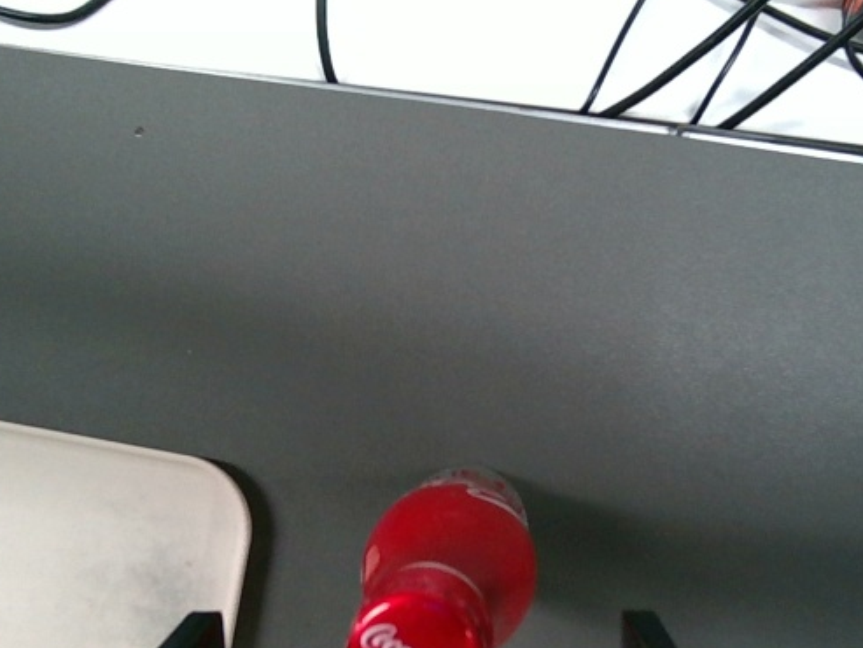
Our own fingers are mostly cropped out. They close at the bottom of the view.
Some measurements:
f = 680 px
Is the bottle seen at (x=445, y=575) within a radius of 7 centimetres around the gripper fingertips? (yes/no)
yes
